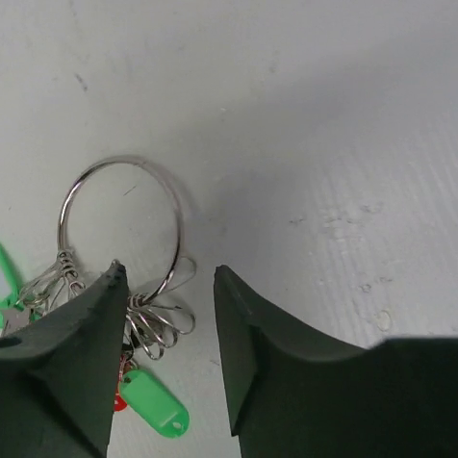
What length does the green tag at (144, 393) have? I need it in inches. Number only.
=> 1.9
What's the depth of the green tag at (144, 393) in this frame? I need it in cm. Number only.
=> 21.9
